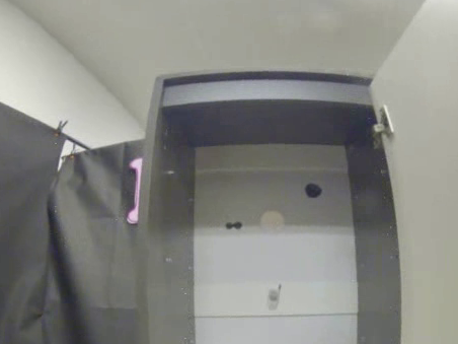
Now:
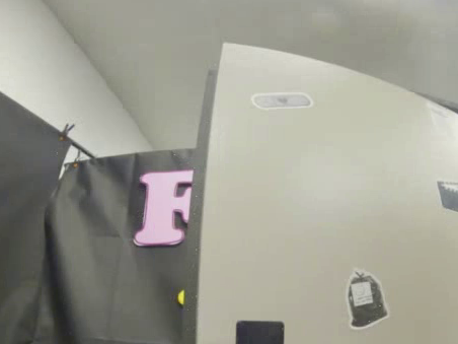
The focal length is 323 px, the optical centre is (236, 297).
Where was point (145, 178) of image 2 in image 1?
[134, 163]
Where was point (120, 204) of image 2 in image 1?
[113, 188]
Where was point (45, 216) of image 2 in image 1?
[47, 204]
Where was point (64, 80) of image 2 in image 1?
[54, 81]
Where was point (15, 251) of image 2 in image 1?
[23, 236]
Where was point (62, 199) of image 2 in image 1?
[61, 188]
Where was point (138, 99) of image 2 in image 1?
[128, 92]
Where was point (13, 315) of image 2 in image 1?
[24, 291]
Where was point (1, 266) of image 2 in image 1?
[11, 250]
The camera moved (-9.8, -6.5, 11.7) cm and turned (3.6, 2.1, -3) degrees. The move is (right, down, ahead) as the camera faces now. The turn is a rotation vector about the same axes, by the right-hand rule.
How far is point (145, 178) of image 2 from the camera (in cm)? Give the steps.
Same point in image 1: (134, 163)
Lens distortion: too large to triangulate
Estimated depth ≈ 105.0 cm
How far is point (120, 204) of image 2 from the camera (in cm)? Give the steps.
Same point in image 1: (113, 188)
Lens distortion: too large to triangulate
Estimated depth ≈ 103.8 cm
